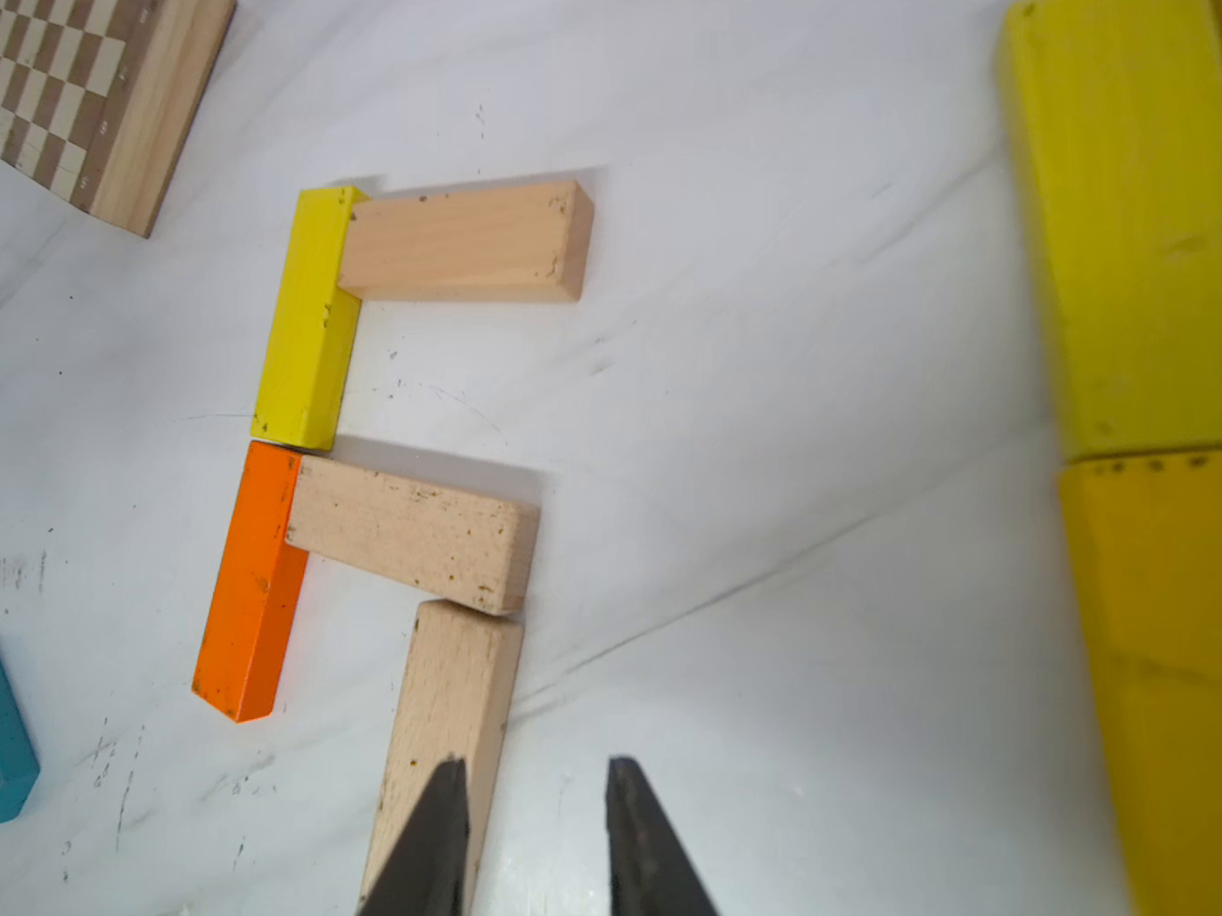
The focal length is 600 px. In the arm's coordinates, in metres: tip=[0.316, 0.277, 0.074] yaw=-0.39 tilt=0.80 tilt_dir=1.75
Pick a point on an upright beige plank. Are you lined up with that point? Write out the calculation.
Upright beige plank: at (455, 686)
Going straight down, the gripper lands at: (656, 719)
Error right in the picture ~ -0.052 m
Error up in the picture ~ 0.005 m
Picture right, in the arm's axes = (cos(yaw), sin(yaw)) = (cos(-0.39), sin(-0.39)) = (0.925, -0.380)
Picture up, in the arm's axes = (-sin(yaw), cos(yaw)) = (0.380, 0.925)
Move = error right * picture right + error up * picture up = -0.052 * (0.925, -0.380) + 0.005 * (0.380, 0.925) = (-0.046, 0.024) m
Goal = tip + move = (0.316, 0.277) + (-0.046, 0.024) = (0.270, 0.301) m
Distance to move = sqrt((-0.046)**2 + 0.024**2) = 0.052 m
Lined up (within 0.02 m)? 0.052 >= 0.02, so no
